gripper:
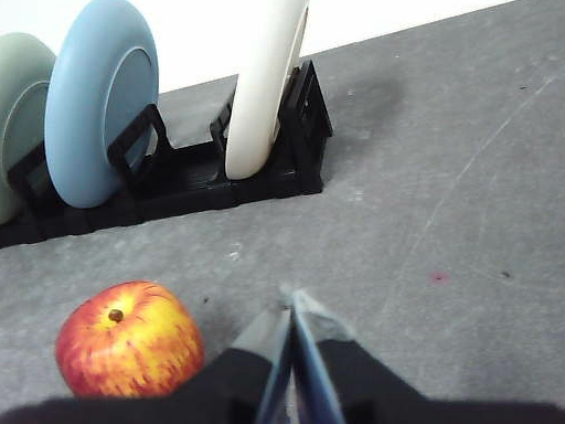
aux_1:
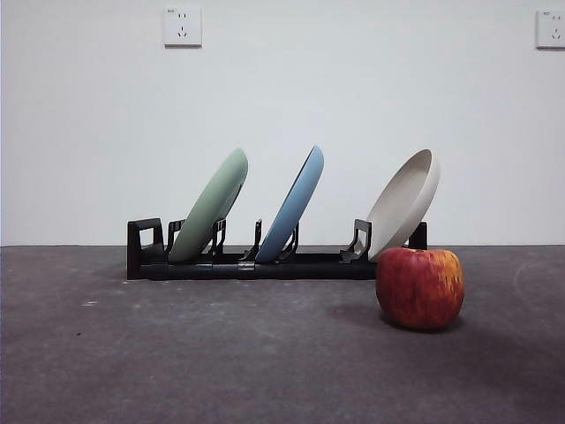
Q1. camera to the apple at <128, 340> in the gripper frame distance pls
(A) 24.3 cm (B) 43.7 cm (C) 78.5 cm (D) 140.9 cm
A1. (A) 24.3 cm

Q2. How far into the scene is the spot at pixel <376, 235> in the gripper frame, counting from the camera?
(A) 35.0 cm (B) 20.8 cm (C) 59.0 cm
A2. (A) 35.0 cm

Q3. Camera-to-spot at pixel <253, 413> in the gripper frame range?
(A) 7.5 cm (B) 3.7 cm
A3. (A) 7.5 cm

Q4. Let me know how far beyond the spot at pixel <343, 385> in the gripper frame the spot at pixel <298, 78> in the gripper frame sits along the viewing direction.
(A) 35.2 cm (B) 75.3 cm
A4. (A) 35.2 cm

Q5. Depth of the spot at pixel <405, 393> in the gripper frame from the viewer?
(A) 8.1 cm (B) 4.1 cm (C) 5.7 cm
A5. (A) 8.1 cm

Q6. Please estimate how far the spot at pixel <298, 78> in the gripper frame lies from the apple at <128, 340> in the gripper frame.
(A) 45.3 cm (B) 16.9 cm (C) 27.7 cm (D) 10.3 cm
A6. (C) 27.7 cm

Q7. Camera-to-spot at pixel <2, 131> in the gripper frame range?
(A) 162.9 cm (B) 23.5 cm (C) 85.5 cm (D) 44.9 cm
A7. (D) 44.9 cm

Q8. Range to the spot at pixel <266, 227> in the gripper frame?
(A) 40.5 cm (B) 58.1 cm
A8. (A) 40.5 cm

